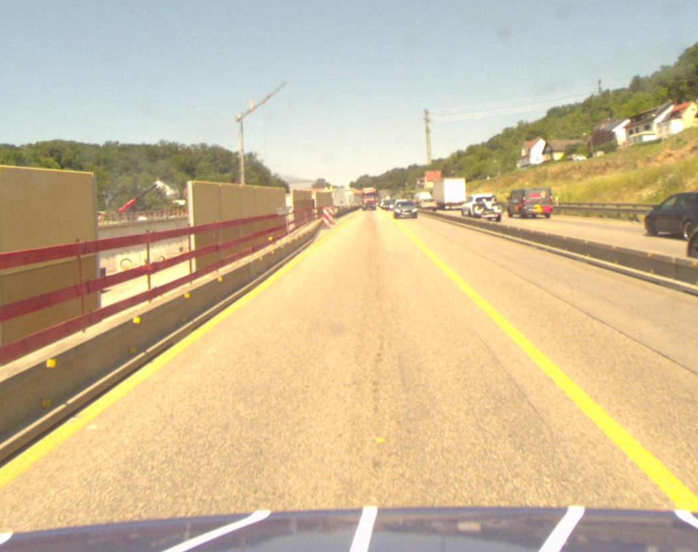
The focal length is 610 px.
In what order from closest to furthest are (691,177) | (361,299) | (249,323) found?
1. (249,323)
2. (361,299)
3. (691,177)

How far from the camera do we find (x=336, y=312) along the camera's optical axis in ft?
30.3

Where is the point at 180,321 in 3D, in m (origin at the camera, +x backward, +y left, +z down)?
(-7.39, 1.98, 0.50)

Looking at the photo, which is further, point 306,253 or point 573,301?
point 306,253

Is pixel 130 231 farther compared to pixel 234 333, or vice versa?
pixel 130 231

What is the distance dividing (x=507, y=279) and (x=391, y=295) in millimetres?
2750

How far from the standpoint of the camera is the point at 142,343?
20.7ft

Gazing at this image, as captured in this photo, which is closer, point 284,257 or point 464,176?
point 284,257

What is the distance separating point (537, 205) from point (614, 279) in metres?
25.9

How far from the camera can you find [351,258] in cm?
1699

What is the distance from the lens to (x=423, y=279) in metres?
12.2

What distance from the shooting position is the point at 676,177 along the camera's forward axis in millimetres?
35083

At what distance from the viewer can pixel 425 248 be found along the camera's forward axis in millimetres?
18915

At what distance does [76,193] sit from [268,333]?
1190 cm

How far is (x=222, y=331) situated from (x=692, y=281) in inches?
263

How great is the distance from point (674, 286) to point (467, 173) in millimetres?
64968

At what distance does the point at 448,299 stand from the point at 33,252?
10841mm

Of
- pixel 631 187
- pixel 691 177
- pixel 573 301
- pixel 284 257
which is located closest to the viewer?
pixel 573 301

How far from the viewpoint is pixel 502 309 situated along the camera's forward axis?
8705 mm

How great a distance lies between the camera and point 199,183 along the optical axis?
2915cm

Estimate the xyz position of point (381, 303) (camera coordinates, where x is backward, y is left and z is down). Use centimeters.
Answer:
(-969, -53, 41)

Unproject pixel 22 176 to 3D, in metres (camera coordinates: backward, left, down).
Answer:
(-14.73, 7.80, -2.41)

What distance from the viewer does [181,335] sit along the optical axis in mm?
7237
